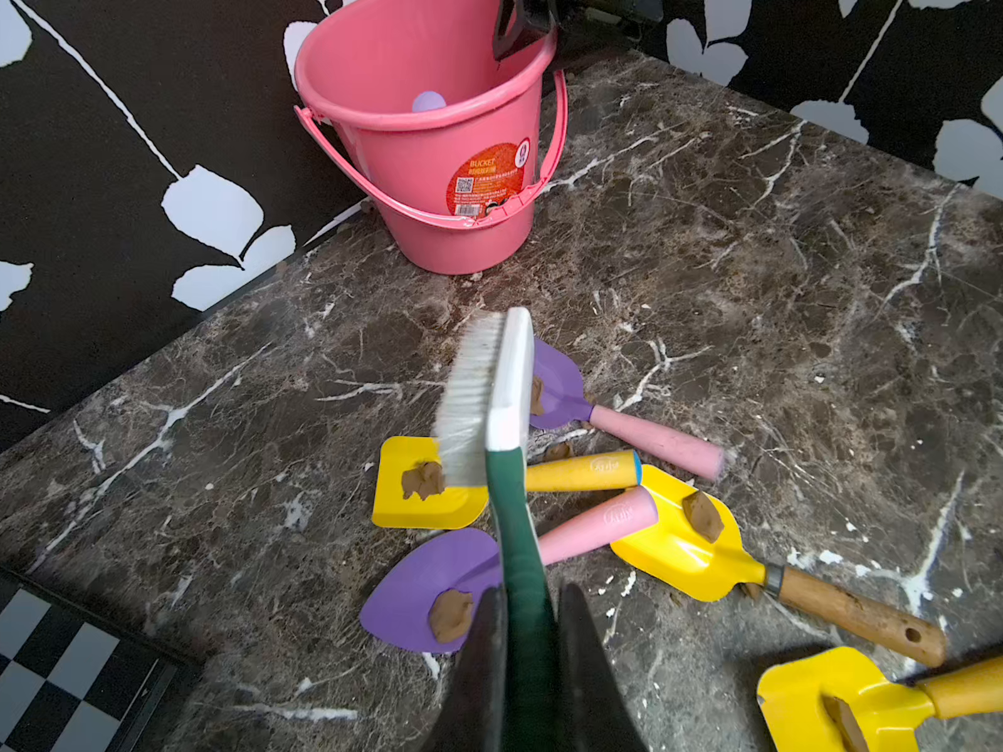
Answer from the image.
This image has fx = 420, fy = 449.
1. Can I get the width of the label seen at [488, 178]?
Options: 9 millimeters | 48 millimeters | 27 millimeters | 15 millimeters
48 millimeters
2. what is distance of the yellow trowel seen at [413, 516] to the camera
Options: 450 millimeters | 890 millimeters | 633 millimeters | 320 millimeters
320 millimeters
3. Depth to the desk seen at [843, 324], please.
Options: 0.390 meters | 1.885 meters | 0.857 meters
0.390 meters
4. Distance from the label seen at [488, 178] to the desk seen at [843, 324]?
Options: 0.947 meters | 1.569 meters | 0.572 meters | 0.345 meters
0.345 meters
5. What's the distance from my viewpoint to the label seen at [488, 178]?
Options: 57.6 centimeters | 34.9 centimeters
34.9 centimeters
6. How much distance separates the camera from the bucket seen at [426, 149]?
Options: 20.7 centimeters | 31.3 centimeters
31.3 centimeters
